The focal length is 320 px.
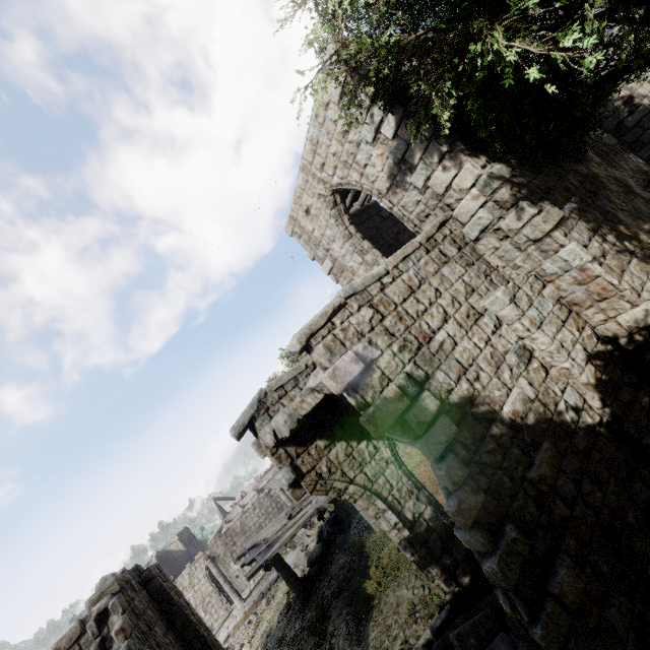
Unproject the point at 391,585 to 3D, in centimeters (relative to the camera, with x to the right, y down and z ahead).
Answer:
(206, 806, 1005)

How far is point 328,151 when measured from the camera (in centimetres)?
890

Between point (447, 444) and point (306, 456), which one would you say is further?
point (306, 456)

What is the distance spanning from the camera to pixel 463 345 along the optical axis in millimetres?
6000

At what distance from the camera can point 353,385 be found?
506 centimetres

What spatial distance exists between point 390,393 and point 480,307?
9.94 feet

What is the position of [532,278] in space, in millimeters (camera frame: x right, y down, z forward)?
(4324, -962, 6766)

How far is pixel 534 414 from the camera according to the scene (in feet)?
18.5

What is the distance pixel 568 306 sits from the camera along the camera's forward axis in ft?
22.0

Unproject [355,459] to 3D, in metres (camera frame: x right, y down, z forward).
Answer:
(0.73, 3.19, 7.70)

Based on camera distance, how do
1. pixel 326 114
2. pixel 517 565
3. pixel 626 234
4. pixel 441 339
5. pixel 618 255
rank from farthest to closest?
pixel 326 114, pixel 626 234, pixel 618 255, pixel 441 339, pixel 517 565

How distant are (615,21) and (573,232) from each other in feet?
10.5

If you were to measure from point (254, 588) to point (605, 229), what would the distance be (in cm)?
3095

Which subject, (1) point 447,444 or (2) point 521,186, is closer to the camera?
(1) point 447,444

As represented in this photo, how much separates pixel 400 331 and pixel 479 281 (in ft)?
8.19

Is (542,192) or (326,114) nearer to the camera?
(542,192)

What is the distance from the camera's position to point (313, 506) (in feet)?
43.3

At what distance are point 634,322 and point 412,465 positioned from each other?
10052 millimetres

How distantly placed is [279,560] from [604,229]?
16493mm

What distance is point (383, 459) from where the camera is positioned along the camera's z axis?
7871mm

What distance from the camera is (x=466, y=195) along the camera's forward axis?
6.97 m

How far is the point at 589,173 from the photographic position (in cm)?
778

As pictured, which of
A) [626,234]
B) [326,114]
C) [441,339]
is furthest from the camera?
[326,114]
